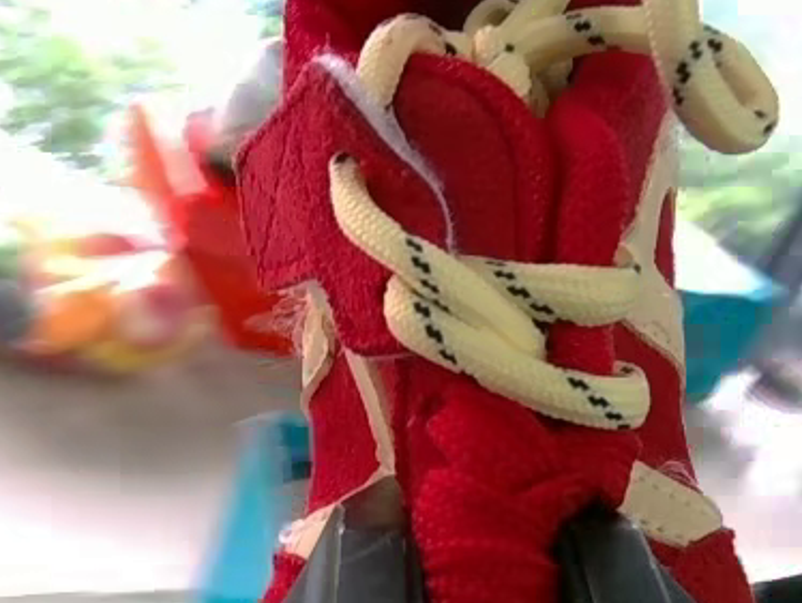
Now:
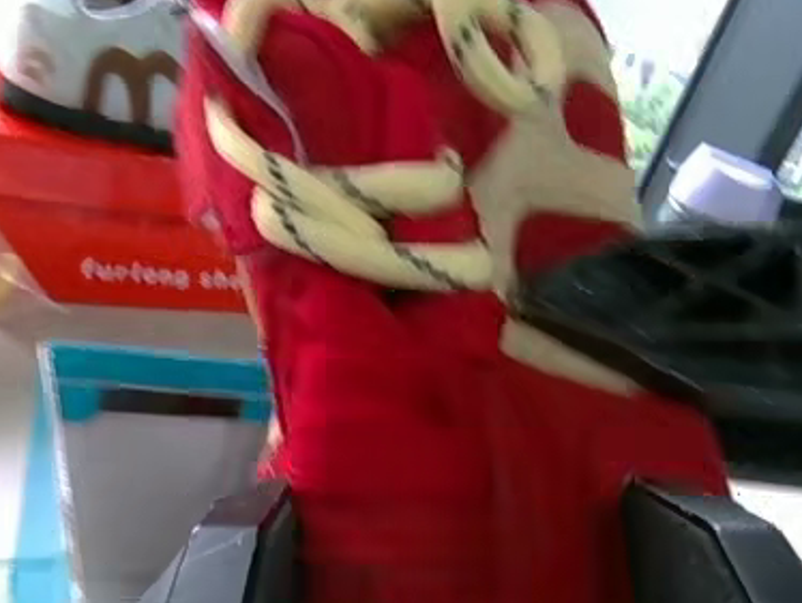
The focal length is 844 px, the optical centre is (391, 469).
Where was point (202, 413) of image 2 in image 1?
hidden
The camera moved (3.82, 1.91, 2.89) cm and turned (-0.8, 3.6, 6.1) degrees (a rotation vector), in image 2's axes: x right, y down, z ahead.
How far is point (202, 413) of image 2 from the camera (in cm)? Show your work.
Same point in image 1: hidden, so can't triangulate
Depth ~ 24.5 cm
